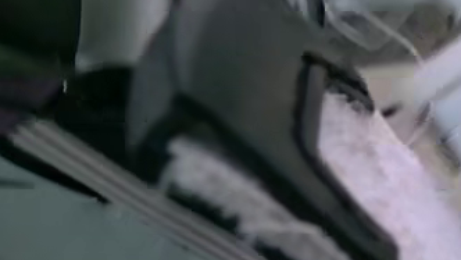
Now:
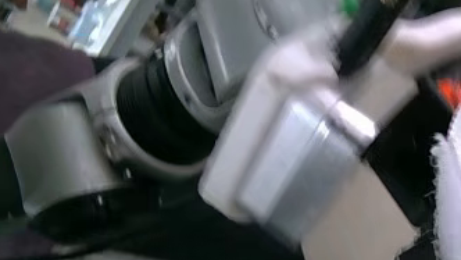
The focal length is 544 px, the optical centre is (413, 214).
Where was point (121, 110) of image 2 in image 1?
hidden
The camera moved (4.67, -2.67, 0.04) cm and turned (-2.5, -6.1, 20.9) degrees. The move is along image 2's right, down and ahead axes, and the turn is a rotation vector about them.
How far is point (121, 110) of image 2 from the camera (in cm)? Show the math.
In image 1: hidden, so can't triangulate
Depth ≈ 26.4 cm
